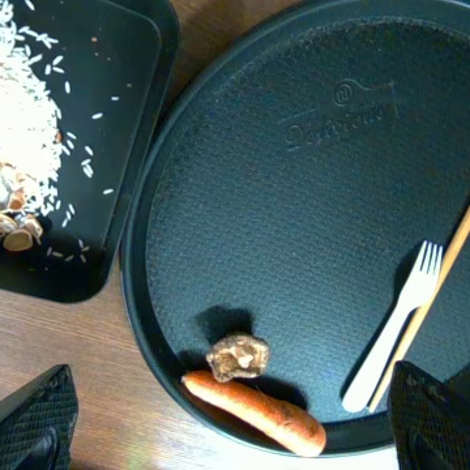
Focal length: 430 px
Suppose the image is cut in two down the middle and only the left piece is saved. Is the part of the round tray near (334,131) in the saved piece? no
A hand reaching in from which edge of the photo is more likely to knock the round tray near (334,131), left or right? right
